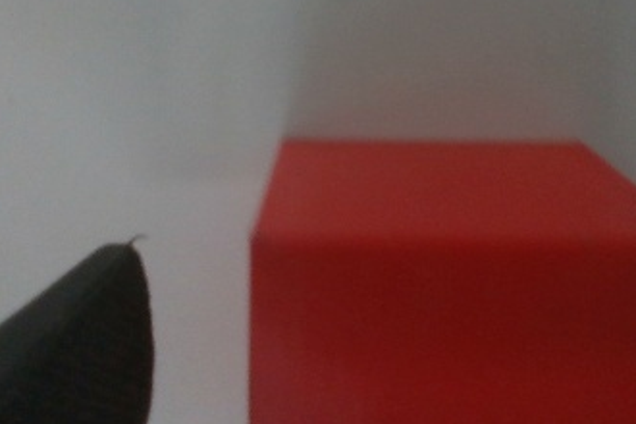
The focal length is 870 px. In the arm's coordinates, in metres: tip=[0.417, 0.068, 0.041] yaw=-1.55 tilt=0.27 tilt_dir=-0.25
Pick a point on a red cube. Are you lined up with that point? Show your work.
Red cube: pixel (471, 286)
Where the gripper would land: (420, 296)
Error right in the picture ~ 0.004 m
Error up in the picture ~ 0.006 m
Picture right, in the arm's axes = (cos(yaw), sin(yaw)) = (cos(-1.55), sin(-1.55)) = (0.021, -1.000)
Picture up, in the arm's axes = (-sin(yaw), cos(yaw)) = (1.000, 0.021)
Move = error right * picture right + error up * picture up = 0.004 * (0.021, -1.000) + 0.006 * (1.000, 0.021) = (0.006, -0.004) m
Goal = tip + move = (0.417, 0.068) + (0.006, -0.004) = (0.423, 0.064) m
Length of the move = sqrt(0.006**2 + (-0.004)**2) = 0.007 m
Lined up (within 0.02 m)? 0.007 < 0.02, so yes
